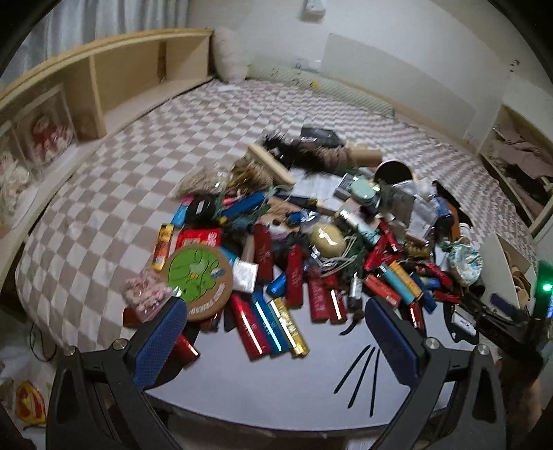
[request] Tell me how far into the scene point (239,260) sits, measured from the camera. [m] Format: JSON
[reply] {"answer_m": 0.267}
[request] How far is it from point (212,89) over to point (142,144), in m? Format: JSON
[reply] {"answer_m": 0.526}
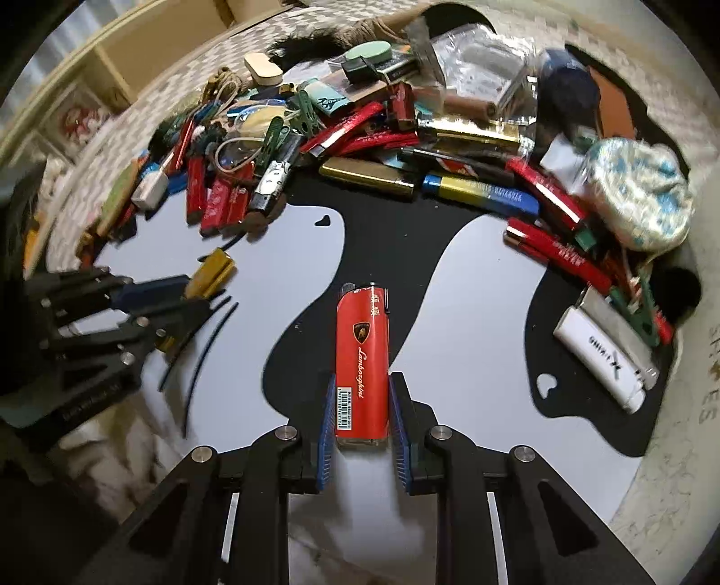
[request] Tell me how far into the scene point (287,269) sits, measured from the camera. [m] Format: JSON
[reply] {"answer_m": 0.165}
[request] How far is it from point (287,269) over to point (141,220), in m? Format: JSON
[reply] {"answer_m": 0.209}
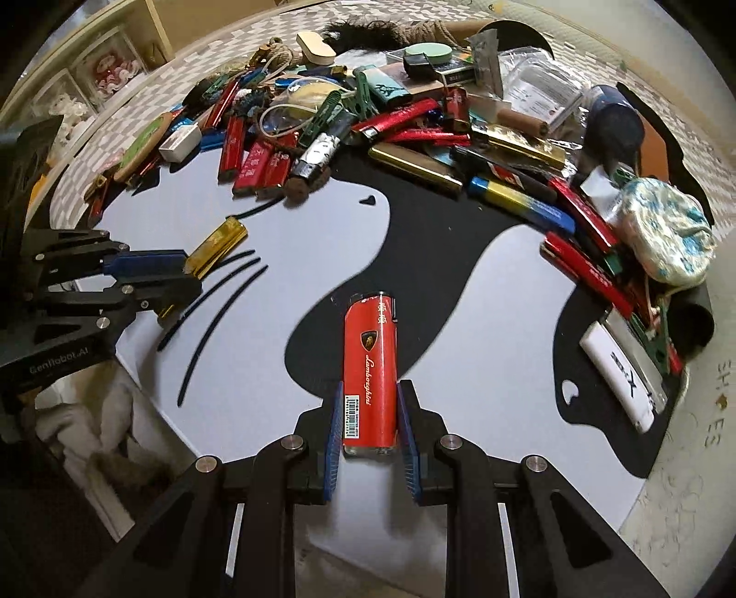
[request] Tell me how far into the scene point (184,202) sits, measured from the camera. [m] Format: JSON
[reply] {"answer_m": 0.183}
[request] How far is it from point (350,245) over to point (241,281), in m? Format: JSON
[reply] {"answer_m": 0.067}
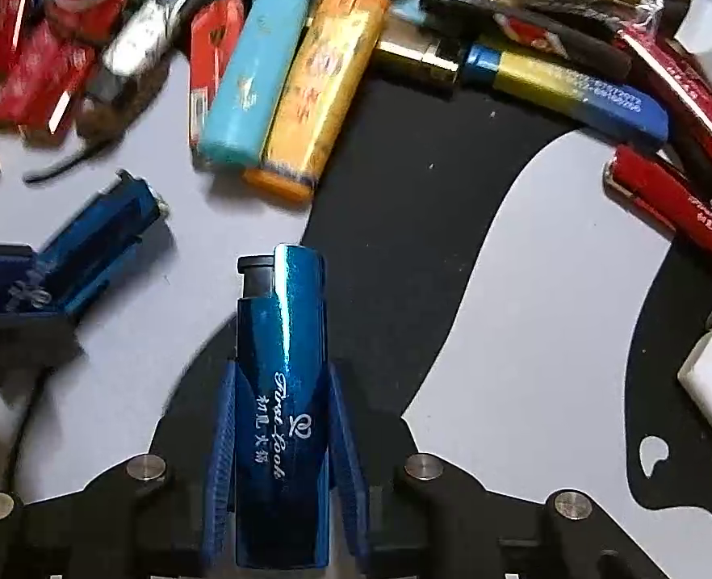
[request] Tell me how far into the scene point (349,414) sits, measured from the camera. [m] Format: JSON
[reply] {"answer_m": 0.100}
[request] How far is it from point (450,91) over to point (100,341), in m? Format: JSON
[reply] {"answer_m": 0.145}
